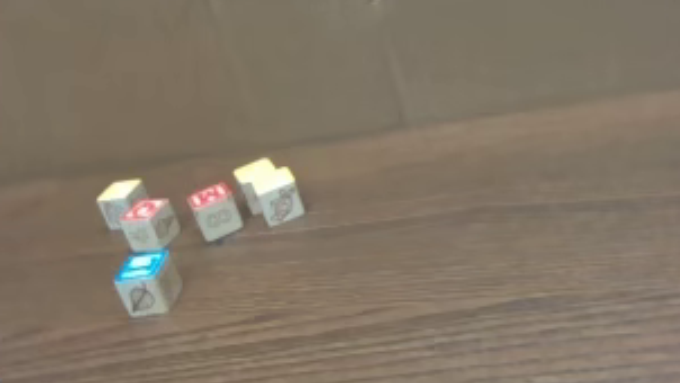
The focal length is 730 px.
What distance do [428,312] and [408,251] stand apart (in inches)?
2.62

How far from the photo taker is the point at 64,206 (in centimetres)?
71.3

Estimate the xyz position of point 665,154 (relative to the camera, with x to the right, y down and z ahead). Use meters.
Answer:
(0.223, -0.025, 0.493)

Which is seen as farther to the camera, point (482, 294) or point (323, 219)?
point (323, 219)

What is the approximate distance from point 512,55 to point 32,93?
0.487 meters

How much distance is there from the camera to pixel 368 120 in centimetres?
66.1

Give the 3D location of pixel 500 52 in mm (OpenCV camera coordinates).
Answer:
(134, -115, 597)

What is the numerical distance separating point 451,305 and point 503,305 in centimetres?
3.0

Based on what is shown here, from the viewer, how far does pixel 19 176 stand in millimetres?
823

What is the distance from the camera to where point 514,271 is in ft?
1.398

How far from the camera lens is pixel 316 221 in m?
0.545

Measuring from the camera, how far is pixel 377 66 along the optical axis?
2.075ft

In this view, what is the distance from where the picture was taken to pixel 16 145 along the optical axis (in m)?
0.800

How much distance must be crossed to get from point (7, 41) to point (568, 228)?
22.75 inches

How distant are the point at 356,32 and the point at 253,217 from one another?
7.15 inches

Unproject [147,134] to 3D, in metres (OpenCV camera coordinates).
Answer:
(-0.193, -0.058, 0.738)

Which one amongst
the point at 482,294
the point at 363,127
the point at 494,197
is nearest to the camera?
the point at 482,294

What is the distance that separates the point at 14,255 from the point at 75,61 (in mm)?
200

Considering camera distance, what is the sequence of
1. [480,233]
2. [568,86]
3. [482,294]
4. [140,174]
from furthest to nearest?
[140,174]
[568,86]
[480,233]
[482,294]

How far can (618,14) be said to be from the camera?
557mm

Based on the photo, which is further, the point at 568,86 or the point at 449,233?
the point at 568,86

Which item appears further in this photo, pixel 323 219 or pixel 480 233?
pixel 323 219

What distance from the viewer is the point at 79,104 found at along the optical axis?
0.744 metres
